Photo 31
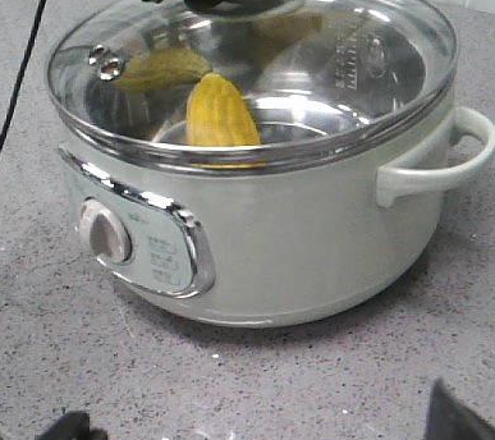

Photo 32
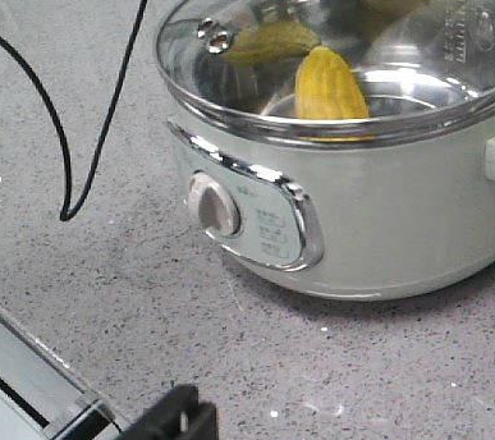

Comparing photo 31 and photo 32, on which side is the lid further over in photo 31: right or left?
left
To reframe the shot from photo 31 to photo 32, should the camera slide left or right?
left
